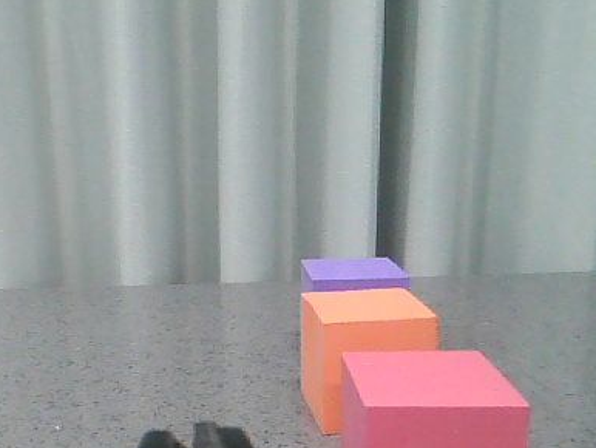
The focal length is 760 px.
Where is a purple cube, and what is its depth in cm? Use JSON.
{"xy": [365, 272], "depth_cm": 48.7}
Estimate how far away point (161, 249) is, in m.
0.724
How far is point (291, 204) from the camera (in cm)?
71.8
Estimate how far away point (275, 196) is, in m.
0.711
